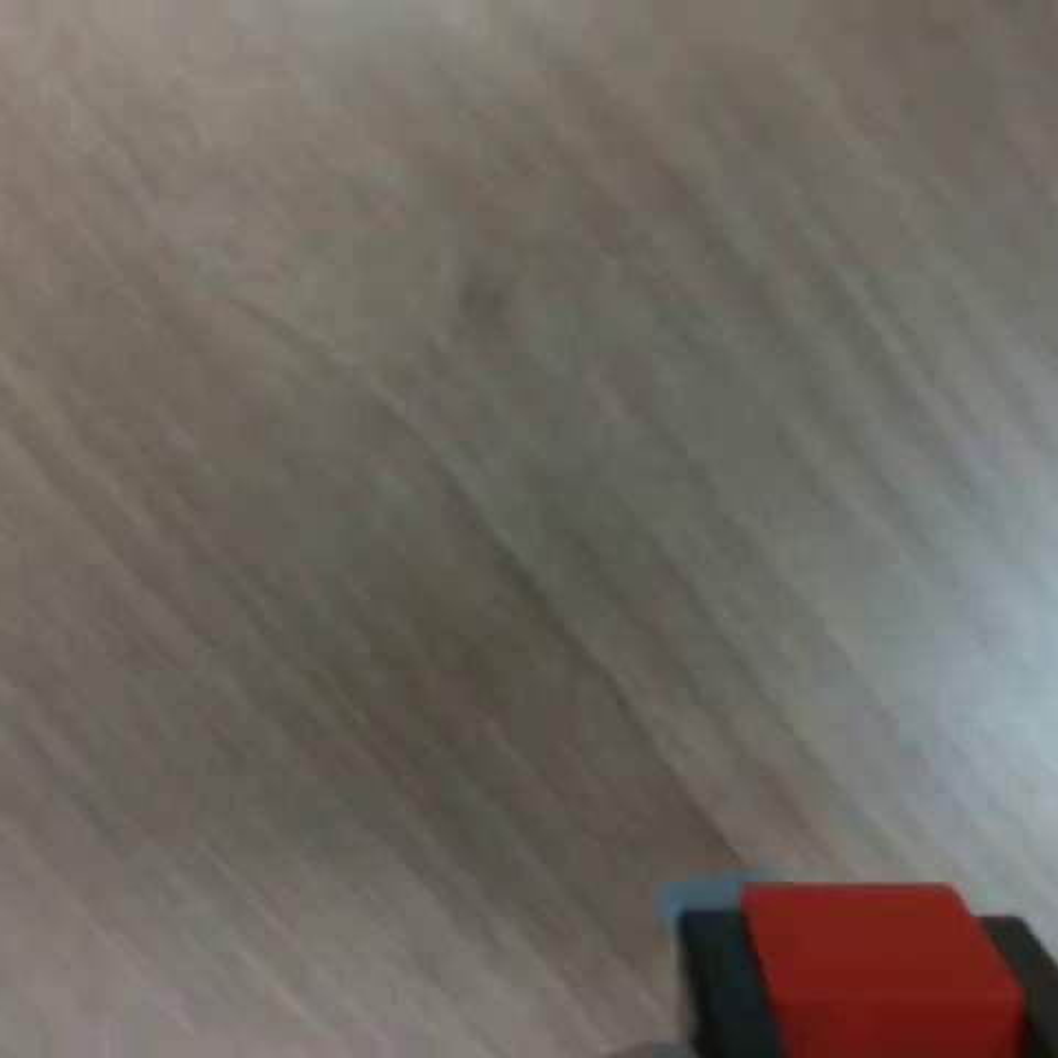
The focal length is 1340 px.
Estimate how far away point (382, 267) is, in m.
0.166
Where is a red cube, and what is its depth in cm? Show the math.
Location: (878, 970)
Edge pixels: (761, 970), (1008, 970)
Apparent size = 1008 - 761 = 247 px
True size ≈ 2.5 cm
Depth = focal length · true size / apparent size = 1340 · 2.5 / 247 = 13.6 cm
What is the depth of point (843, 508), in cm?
17.8
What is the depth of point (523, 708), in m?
0.178
